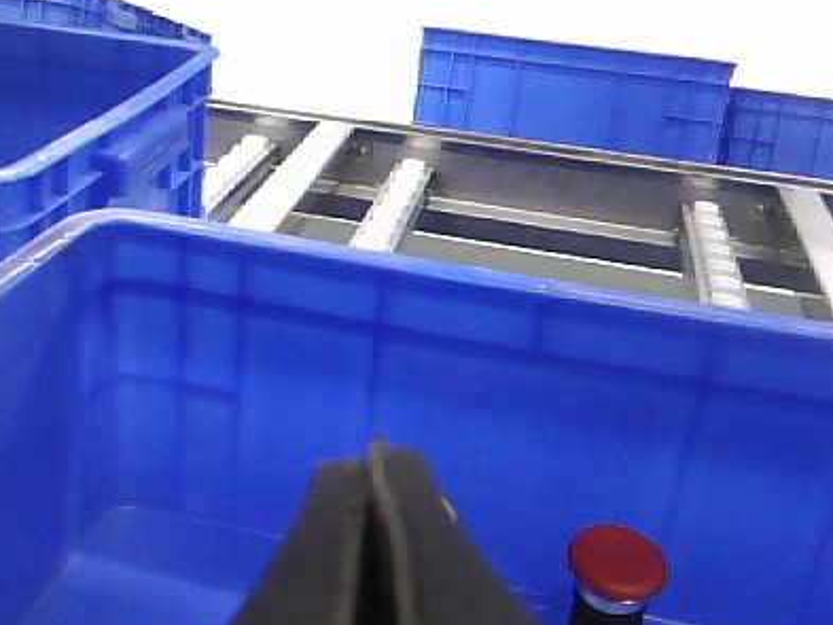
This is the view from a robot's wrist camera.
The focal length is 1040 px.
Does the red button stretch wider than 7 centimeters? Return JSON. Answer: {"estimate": false}
